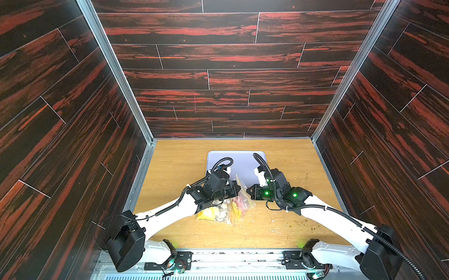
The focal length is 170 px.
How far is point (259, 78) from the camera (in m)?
0.897
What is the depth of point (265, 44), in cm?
77.4
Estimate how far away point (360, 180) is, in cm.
83.8
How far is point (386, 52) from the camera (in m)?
0.697
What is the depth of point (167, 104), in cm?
101.2
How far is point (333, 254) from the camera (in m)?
0.552
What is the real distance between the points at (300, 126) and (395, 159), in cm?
56.6
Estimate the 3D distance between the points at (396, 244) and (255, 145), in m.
0.841
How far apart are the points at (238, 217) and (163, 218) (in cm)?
47.8
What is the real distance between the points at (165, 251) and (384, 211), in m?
0.887
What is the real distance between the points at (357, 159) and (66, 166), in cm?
124.8
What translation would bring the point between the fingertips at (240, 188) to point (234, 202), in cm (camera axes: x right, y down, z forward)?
-2.3, 7.6, 4.1
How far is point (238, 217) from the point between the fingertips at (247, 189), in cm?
16.5
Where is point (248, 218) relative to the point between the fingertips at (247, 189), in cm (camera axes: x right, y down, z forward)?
1.7, 16.1, 6.7
